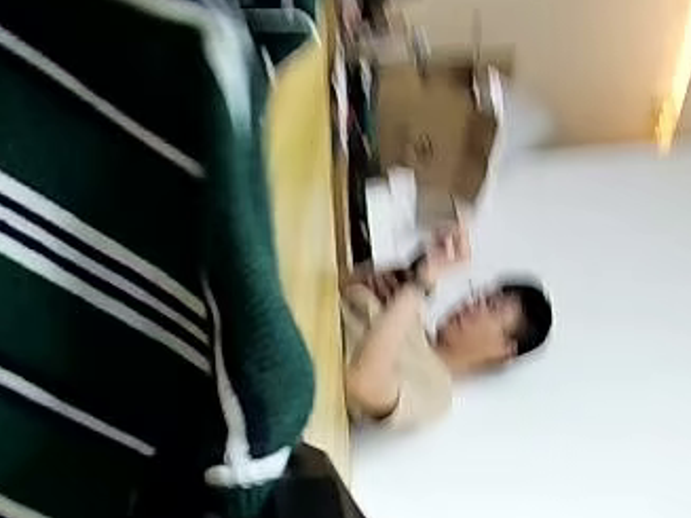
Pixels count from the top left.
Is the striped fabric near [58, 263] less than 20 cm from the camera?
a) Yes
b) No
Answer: a
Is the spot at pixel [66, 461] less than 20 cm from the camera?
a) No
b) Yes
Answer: b
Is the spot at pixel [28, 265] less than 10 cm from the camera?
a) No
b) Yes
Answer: b
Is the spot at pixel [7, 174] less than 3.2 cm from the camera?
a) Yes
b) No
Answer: b
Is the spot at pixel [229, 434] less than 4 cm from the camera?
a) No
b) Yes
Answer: a
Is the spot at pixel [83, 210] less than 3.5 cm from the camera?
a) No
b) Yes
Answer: a
